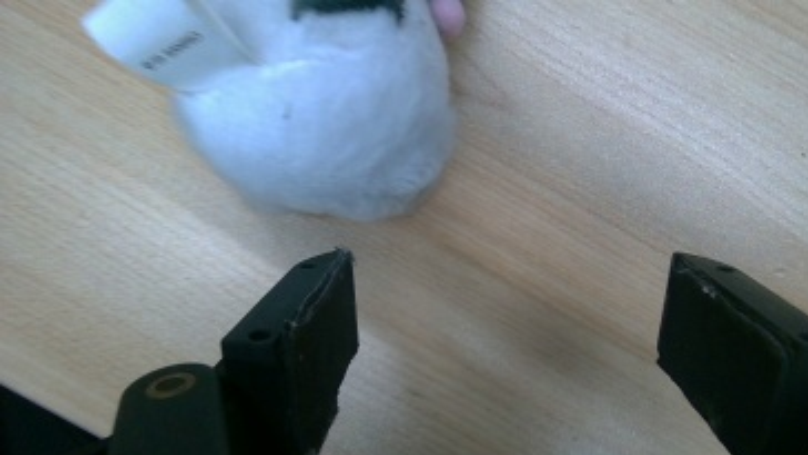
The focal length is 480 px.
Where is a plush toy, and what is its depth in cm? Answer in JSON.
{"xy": [318, 127], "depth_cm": 8.1}
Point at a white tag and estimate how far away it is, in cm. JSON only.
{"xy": [167, 38], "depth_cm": 7.1}
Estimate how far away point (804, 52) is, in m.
0.127
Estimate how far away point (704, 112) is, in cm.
12.8
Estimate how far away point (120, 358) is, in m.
0.132
